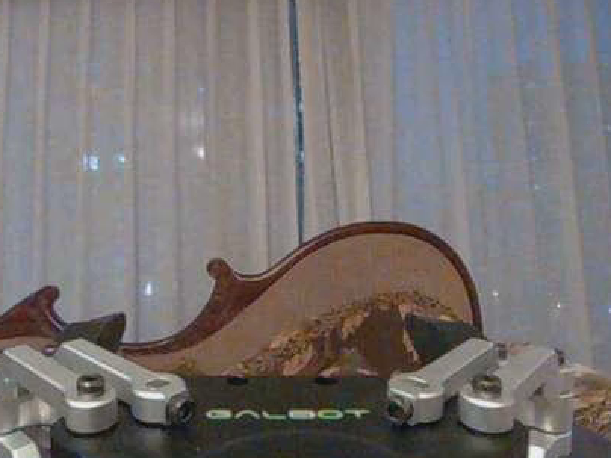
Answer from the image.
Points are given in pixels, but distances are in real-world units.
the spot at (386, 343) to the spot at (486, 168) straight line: 128 cm
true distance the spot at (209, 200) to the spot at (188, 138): 29 cm
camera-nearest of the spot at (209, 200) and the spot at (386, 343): The spot at (386, 343)
